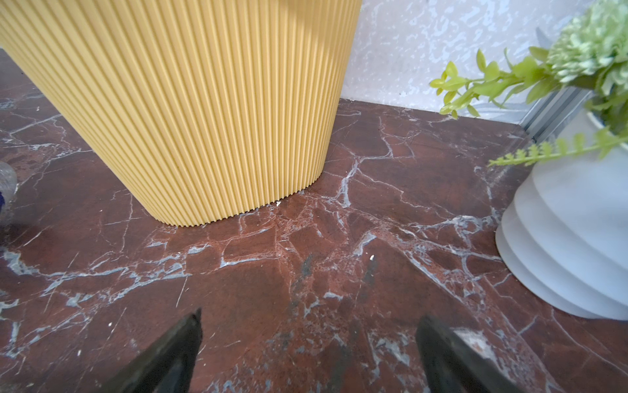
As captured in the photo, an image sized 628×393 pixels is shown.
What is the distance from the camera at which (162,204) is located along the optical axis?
0.578ft

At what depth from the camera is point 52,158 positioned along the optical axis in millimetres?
249

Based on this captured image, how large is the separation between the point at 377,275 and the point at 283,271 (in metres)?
0.078

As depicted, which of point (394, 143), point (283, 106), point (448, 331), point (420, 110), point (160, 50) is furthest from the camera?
point (420, 110)

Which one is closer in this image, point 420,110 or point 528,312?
point 528,312

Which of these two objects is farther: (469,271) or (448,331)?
(469,271)

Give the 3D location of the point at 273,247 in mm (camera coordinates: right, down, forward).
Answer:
(-28, 41, 195)

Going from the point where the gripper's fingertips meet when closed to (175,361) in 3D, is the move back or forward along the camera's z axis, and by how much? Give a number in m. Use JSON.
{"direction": "back", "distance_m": 0.018}

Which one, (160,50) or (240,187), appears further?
(240,187)

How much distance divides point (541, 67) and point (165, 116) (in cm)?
24.9

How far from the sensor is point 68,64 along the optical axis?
0.096 metres

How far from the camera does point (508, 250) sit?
191 millimetres

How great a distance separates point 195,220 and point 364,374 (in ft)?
0.555

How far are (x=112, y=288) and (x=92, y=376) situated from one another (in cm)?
5.3

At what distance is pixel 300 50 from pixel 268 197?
12.0cm

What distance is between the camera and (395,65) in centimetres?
37.4

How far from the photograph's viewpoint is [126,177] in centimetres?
15.7

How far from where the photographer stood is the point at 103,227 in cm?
19.8

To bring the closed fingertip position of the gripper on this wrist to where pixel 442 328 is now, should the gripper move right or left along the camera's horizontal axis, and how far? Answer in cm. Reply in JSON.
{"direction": "right", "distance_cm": 5.1}

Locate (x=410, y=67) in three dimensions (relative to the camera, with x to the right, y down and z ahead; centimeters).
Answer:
(17.7, -20.7, 37.2)

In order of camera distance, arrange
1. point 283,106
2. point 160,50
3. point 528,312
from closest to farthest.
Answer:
point 160,50 → point 283,106 → point 528,312

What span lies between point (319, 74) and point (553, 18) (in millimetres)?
394

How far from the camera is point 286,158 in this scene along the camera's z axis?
19.0cm

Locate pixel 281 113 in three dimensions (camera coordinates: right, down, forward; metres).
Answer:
(-0.017, -0.056, 0.155)

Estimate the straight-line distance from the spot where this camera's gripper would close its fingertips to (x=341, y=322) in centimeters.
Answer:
7.9

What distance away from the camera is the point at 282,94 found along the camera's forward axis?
0.144m

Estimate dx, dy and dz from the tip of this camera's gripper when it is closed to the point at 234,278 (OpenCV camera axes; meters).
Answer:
(-0.056, 0.009, 0.082)
